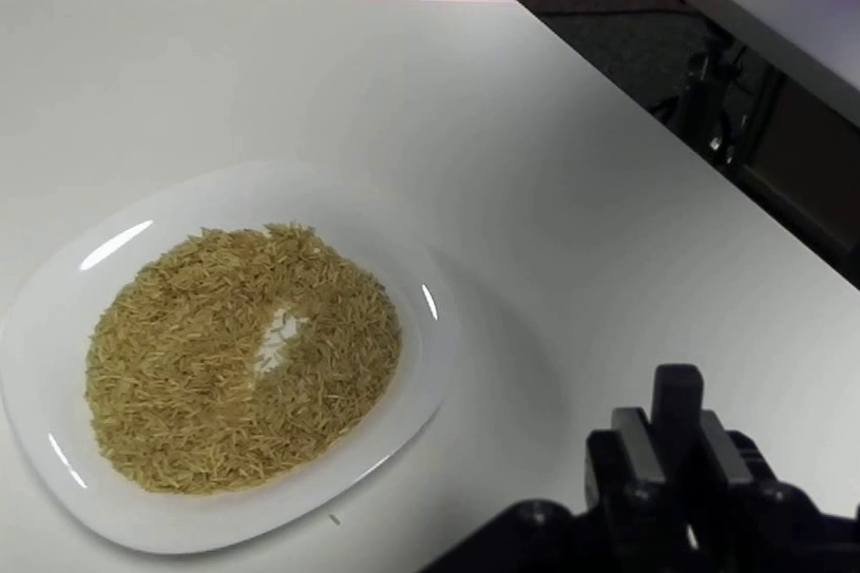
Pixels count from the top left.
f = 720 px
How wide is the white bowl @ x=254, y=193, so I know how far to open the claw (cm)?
21 cm
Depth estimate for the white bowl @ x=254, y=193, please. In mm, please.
418 mm
